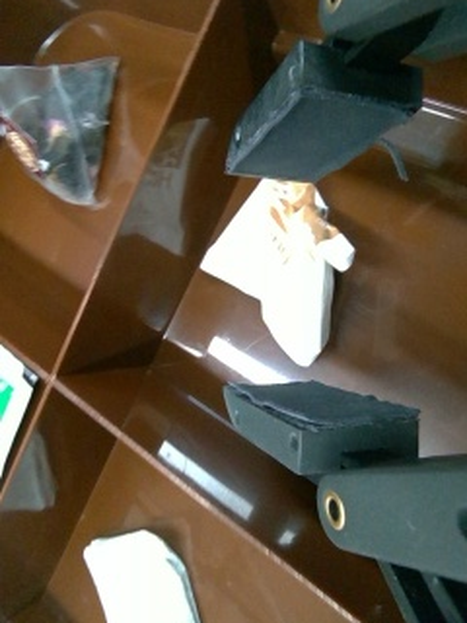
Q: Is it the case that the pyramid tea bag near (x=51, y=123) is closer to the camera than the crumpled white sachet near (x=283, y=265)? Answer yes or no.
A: no
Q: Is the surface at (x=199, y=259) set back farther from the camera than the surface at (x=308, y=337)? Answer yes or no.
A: yes
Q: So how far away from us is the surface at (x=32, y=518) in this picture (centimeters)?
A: 14.7cm
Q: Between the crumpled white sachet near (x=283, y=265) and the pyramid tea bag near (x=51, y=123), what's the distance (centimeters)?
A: 10.7cm
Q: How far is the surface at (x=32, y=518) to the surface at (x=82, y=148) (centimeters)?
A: 14.0cm
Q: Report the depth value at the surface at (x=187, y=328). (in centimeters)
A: 15.9cm
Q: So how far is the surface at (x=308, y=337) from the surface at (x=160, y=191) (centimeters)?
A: 6.2cm
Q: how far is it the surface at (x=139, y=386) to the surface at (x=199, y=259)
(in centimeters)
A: 5.0cm
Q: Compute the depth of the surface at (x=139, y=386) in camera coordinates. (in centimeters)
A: 14.3cm
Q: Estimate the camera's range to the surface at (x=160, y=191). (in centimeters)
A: 12.3cm
